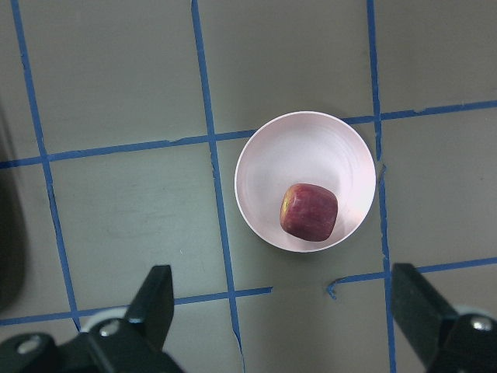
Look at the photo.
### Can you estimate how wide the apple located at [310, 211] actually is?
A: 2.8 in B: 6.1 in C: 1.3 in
A

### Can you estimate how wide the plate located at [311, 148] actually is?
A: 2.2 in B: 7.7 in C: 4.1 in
B

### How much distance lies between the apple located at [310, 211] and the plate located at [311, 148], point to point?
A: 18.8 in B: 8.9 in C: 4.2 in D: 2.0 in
C

